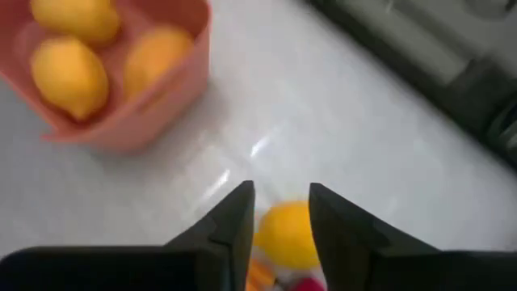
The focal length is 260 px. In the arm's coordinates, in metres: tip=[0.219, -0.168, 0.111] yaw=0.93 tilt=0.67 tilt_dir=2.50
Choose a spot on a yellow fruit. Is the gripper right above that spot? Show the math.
Yellow fruit: pixel (69, 73)
Where the gripper would land: (274, 209)
Offset right in the picture ~ -0.160 m
Offset up in the picture ~ 0.102 m
Picture right, in the arm's axes = (cos(yaw), sin(yaw)) = (cos(0.93), sin(0.93)) = (0.598, 0.802)
Picture up, in the arm's axes = (-sin(yaw), cos(yaw)) = (-0.802, 0.598)
Move = offset right * picture right + offset up * picture up = -0.160 * (0.598, 0.802) + 0.102 * (-0.802, 0.598) = (-0.177, -0.067) m
Goal = tip + move = (0.219, -0.168) + (-0.177, -0.067) = (0.042, -0.235) m
Length of the move = sqrt((-0.177)**2 + (-0.067)**2) = 0.189 m
Lined up (within 0.02 m)? 0.189 >= 0.02, so no
